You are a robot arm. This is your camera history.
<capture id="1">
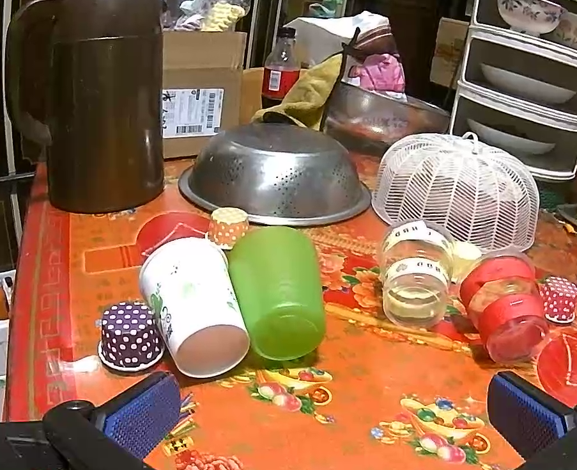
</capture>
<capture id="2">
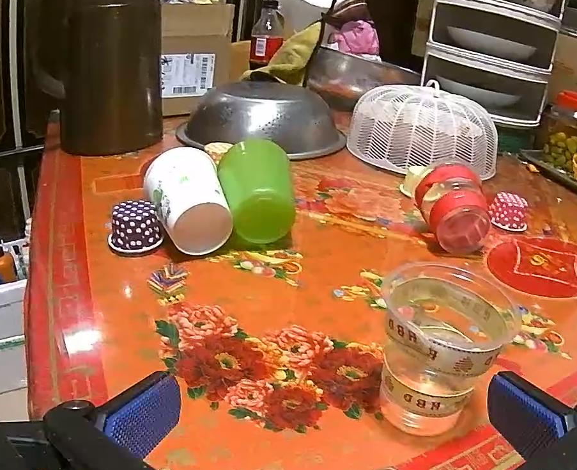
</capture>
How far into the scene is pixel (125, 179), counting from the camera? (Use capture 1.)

52.9 centimeters

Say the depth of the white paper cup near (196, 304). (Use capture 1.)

29.5 centimeters

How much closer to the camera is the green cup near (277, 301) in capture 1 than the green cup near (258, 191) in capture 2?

7.5 centimeters

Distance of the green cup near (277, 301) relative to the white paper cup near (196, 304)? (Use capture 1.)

5.3 centimeters

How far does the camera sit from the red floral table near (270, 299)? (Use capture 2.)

34.8 centimeters

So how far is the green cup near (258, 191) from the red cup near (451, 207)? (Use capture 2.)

17.0 centimeters

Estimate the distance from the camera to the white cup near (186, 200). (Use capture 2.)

36.3 centimeters

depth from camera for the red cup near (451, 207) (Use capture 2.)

40.4 centimeters

